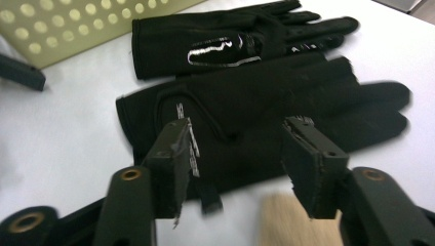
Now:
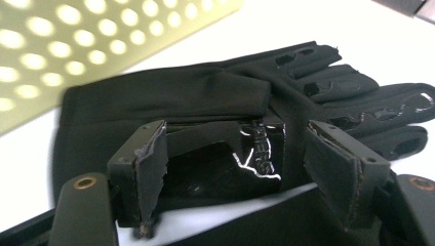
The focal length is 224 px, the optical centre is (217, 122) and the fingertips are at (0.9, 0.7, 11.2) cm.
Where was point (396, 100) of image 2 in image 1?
[329, 23]
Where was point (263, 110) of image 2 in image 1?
[252, 24]
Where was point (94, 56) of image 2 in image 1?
[150, 2]
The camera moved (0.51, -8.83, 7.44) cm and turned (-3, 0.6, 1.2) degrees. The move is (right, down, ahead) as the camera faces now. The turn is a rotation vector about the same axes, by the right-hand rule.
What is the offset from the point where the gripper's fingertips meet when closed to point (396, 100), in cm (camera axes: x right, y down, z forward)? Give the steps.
Match in image 1: (329, 23)
Lens distortion: small
With the camera's turn undone = (329, 23) rotated by (3, -0.6, -1.2) degrees = (327, 7)
Disparity in y = 7 - 100 = -93 px
Pixels from centre = 7 - 122 = -115 px
Depth = (focal length · move down - pixels from centre · move ahead) / disparity = (224 · (-8.83) - (-115) · 7.44) / (-93) = (-1977.92 - (-855.6)) / (-93) = -1122.32 / (-93) = 12.1 cm
Right of the camera = (x - centre x) · depth / focal length = (396 - 217) · 12.1 / 224 = 9.7 cm
Down from the camera = (y - centre y) · depth / focal length = (100 - 122) · 12.1 / 224 = -1.2 cm
Offset = (right, down, depth) - fingertips = (9.7, -1.2, 12.1) - (0.9, 0.7, 11.2) = (8.8, -1.9, 0.9) cm
Between the fingers? no
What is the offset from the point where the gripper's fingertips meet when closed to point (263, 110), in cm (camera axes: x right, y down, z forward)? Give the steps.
Match in image 1: (252, 24)
Lens distortion: small
With the camera's turn undone = (252, 24) rotated by (3, -0.6, -1.2) degrees = (248, 9)
Disparity in y = 9 - 110 = -101 px
Pixels from centre = 9 - 122 = -113 px
Depth = (focal length · move down - pixels from centre · move ahead) / disparity = (224 · (-8.83) - (-113) · 7.44) / (-101) = (-1977.92 - (-840.72)) / (-101) = -1137.2 / (-101) = 11.3 cm
Right of the camera = (x - centre x) · depth / focal length = (263 - 217) · 11.3 / 224 = 2.3 cm
Down from the camera = (y - centre y) · depth / focal length = (110 - 122) · 11.3 / 224 = -0.6 cm
Offset = (right, down, depth) - fingertips = (2.3, -0.6, 11.3) - (0.9, 0.7, 11.2) = (1.4, -1.3, 0.1) cm
Between the fingers? maybe
